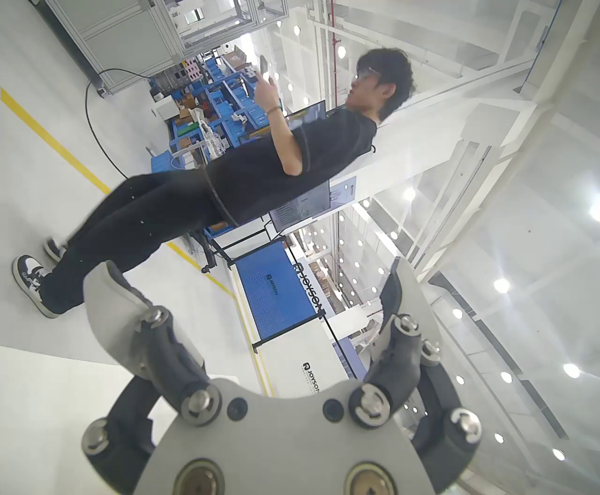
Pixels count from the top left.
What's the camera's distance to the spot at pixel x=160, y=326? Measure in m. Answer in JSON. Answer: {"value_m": 0.091}
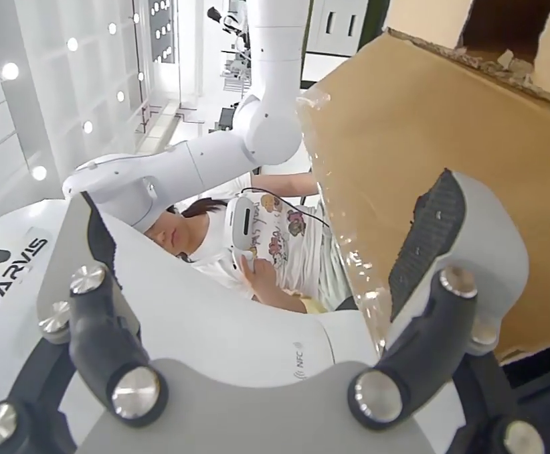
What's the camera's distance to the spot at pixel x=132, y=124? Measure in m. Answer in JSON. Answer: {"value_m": 6.833}
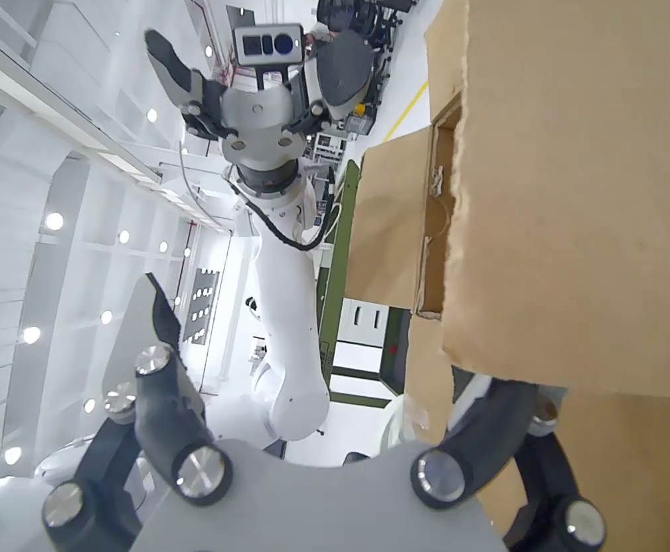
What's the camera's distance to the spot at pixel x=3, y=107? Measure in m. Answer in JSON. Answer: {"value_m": 3.591}
